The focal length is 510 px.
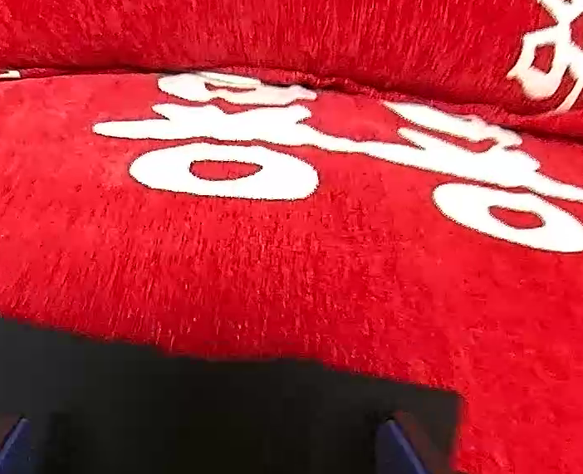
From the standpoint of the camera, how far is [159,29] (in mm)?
396

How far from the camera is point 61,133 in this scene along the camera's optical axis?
0.355m

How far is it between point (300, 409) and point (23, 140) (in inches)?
12.54

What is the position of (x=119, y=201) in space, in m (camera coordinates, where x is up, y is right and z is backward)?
(0.023, -0.103, -0.295)

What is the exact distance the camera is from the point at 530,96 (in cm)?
41.2

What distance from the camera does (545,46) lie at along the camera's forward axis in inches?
14.67

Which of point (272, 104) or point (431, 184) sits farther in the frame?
point (272, 104)

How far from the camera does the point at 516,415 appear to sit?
8.45 inches

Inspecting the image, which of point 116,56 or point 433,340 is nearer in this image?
point 433,340

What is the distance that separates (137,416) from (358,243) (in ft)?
0.591

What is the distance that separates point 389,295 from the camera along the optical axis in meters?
0.260

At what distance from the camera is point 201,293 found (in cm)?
24.7

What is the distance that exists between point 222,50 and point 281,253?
0.736ft

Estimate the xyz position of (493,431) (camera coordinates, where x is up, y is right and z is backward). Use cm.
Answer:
(-8.4, 9.5, -20.8)

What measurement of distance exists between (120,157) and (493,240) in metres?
0.251

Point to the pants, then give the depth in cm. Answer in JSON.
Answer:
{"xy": [134, 410], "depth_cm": 13.4}

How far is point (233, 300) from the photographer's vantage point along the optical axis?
246 mm

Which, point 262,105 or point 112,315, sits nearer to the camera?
point 112,315

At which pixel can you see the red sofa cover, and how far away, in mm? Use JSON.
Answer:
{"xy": [301, 261], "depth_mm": 270}
